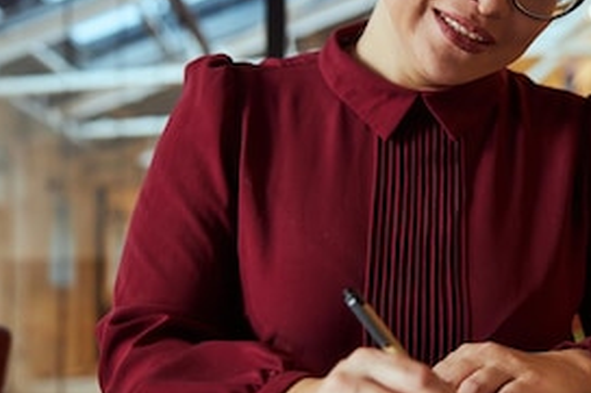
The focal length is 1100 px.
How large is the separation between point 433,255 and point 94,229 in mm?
2665

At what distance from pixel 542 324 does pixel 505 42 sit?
1.17ft

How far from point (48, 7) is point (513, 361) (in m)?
3.08

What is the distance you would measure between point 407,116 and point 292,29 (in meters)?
1.38

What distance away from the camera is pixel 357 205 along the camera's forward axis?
53.8 inches

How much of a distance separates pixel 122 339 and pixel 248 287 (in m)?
0.18

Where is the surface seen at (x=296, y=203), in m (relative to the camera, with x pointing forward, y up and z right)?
(1.37, -0.01, 0.00)

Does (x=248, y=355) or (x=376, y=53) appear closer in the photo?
(x=248, y=355)

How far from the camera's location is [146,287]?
4.24ft

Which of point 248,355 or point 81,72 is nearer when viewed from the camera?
point 248,355

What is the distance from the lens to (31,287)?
12.5 feet

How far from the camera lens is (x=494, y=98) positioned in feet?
4.77

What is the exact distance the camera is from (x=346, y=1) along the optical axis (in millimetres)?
2906

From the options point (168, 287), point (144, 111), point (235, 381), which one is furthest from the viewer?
point (144, 111)

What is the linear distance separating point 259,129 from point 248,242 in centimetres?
16

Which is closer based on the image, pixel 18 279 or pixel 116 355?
pixel 116 355

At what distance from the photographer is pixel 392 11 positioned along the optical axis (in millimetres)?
1344

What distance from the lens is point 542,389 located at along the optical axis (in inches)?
40.6

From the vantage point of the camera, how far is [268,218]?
4.49ft

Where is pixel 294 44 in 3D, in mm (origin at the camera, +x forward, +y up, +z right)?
(2736, 377, -1)

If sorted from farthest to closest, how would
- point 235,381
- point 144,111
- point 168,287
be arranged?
point 144,111 > point 168,287 > point 235,381

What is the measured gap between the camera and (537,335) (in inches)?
53.6

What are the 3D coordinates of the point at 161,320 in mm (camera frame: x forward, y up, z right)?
(1221, -134, -142)
